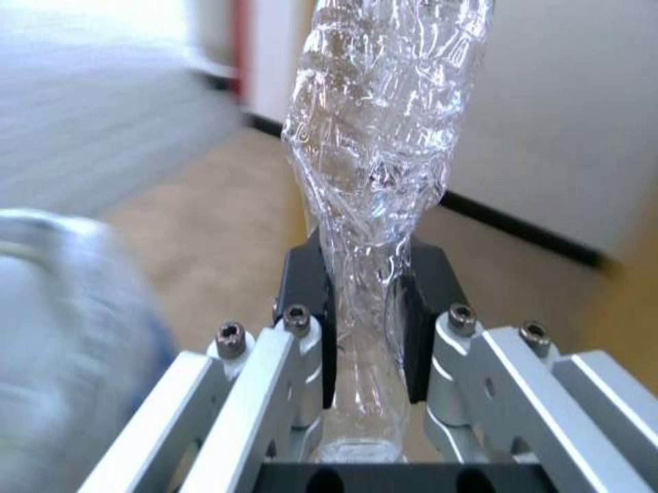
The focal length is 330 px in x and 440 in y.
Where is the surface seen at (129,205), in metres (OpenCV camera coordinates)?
(-0.580, -0.086, 0.952)

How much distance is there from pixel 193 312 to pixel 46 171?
70.2 centimetres

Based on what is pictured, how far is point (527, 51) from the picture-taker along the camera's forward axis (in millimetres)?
927

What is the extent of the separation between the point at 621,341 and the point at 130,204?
1.268 meters

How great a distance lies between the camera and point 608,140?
0.920m

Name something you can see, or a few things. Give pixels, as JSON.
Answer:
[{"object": "crushed clear bottle", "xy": [381, 136]}]

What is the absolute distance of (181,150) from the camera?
47.98 inches

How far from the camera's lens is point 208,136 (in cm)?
131.9

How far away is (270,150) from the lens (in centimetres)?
130.4

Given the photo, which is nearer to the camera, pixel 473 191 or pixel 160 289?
pixel 160 289

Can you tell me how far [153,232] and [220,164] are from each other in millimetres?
361

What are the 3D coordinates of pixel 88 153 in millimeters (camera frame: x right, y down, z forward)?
(-824, -232, 1116)

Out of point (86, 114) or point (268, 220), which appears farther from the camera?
point (86, 114)

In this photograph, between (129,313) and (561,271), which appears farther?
(561,271)

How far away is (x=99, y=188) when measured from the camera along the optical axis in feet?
3.231

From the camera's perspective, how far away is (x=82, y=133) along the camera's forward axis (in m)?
1.207

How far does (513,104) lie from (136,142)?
1.287 meters

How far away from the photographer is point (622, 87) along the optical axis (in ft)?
2.849
